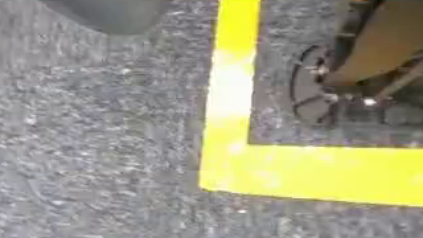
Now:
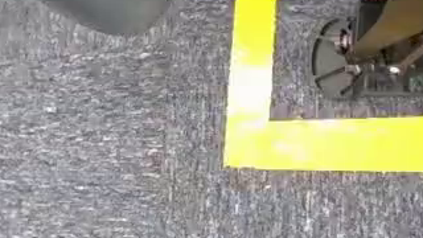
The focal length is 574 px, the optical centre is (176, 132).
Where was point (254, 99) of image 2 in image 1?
[232, 122]
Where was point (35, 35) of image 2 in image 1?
[18, 44]
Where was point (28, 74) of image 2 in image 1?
[10, 84]
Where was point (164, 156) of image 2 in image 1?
[141, 175]
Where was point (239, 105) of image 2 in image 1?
[218, 126]
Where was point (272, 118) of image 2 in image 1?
[250, 142]
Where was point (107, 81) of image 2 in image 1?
[88, 95]
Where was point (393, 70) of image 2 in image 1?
[368, 102]
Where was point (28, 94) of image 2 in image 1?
[9, 104]
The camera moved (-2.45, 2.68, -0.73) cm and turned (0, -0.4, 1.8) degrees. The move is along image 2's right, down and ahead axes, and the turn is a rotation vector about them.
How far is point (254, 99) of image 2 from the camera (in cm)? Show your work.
Match in image 1: (232, 122)
Lens distortion: small
Corrected for the turn = (232, 122) rotated by (0, 0.4, -1.8) degrees = (236, 120)
Disparity in y = 120 - 99 = 21 px
Pixels from centre = 120 - 132 = -12 px
Depth = (focal length * move down - pixels from centre * move ahead) / disparity = (574 * 2.68 - (-12) * (-0.73)) / 21 = (1538.32 - 8.76) / 21 = 1529.56 / 21 = 72.8 cm
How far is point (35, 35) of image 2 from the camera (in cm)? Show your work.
Match in image 1: (18, 44)
Lens distortion: small
Corrected for the turn = (18, 44) rotated by (0, 0.4, -1.8) degrees = (20, 49)
Disparity in x = 20 - 35 = -15 px
Pixels from centre = 20 - 176 = -156 px
Depth = (focal length * move right - pixels from centre * move ahead) / disparity = (574 * (-2.45) - (-156) * (-0.73)) / (-15) = (-1406.3 - 113.88) / (-15) = -1520.18 / (-15) = 101.3 cm
